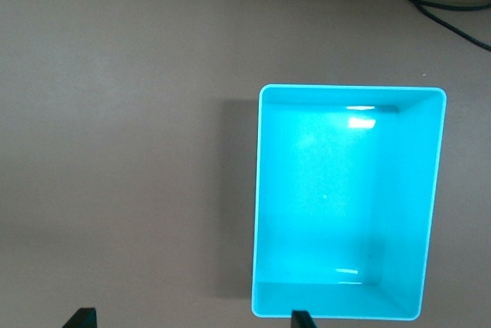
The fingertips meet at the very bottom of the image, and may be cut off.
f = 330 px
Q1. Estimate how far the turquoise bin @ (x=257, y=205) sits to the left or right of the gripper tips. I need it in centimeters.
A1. 6.7 cm to the right to line up with the turquoise bin.

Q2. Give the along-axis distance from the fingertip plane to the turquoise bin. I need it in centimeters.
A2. Around 29.7 cm to go.

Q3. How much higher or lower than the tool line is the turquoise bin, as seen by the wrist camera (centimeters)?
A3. Estimate: 1.4 cm up.

